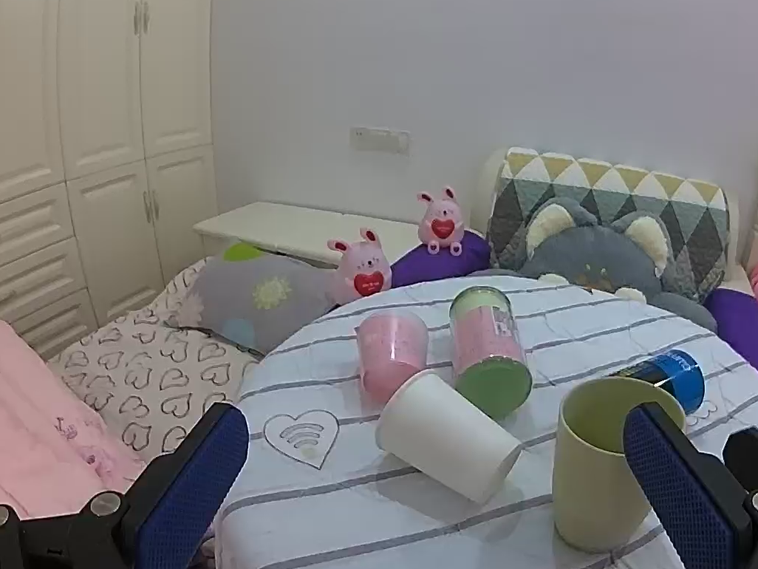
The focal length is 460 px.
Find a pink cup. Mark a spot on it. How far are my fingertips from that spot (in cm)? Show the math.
Where the fingertips would meet: pixel (430, 394), depth: about 13.1 cm
Pink cup: pixel (391, 341), depth: about 39.0 cm
Forward = object depth - fingertip depth = 39.0 - 13.1 = 25.9 cm
Right of the fingertips: about -3.5 cm
Down from the fingertips: about 2.2 cm
Total distance = sqrt(forward^2 + right^2 + down^2) = sqrt(25.9^2 + (-3.5)^2 + 2.2^2) = 26.2 cm
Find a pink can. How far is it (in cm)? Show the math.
Pixel: (493, 377)
Edge pixels: (453, 362), (520, 343)
Apparent size = sqrt((520 - 453)^2 + (362 - 343)^2) = 70 px
Real size: about 6.0 cm
Depth = focal length * real size / apparent size = 460 * 6.0 / 70 = 39.4 cm
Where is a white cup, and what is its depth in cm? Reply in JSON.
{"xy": [428, 423], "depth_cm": 29.4}
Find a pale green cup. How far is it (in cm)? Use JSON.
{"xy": [600, 504], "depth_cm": 22.5}
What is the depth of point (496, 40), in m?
1.259
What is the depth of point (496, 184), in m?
1.247
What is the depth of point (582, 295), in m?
0.605
